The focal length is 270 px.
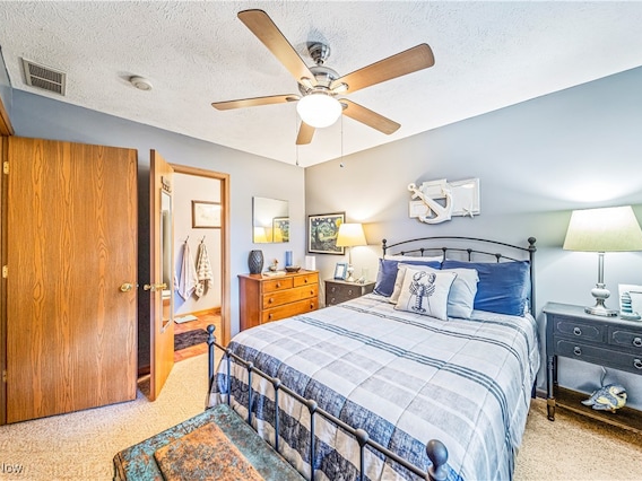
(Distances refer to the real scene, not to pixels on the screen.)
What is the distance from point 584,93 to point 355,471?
309cm

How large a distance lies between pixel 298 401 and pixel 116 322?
2017 millimetres

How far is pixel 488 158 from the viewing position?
2.71m

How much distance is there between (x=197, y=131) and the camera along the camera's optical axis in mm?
3097

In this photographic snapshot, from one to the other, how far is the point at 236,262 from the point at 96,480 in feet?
7.88

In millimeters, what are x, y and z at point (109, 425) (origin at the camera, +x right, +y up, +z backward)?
(-1617, -1412, -2098)

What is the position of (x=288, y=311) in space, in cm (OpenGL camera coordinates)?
(-44, -97, -377)

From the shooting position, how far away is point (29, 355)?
209 cm

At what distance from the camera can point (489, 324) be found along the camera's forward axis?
78.9 inches

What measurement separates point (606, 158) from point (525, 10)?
142cm

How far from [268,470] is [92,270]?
2192 millimetres

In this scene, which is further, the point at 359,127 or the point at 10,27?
the point at 359,127

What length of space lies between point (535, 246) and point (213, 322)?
4543 mm

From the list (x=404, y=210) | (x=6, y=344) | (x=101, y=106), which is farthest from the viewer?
(x=404, y=210)

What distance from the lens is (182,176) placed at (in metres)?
4.76

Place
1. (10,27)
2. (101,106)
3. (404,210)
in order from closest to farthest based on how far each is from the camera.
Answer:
(10,27)
(101,106)
(404,210)

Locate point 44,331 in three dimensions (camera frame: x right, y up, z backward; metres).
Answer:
(-2.15, -0.71, -2.14)

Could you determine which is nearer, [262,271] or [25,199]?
[25,199]

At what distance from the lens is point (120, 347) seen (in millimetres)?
2376

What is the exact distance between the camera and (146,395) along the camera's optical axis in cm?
250

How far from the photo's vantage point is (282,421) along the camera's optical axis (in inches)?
51.9

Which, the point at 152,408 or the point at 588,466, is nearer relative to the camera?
the point at 588,466

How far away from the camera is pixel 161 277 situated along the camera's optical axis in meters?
2.57
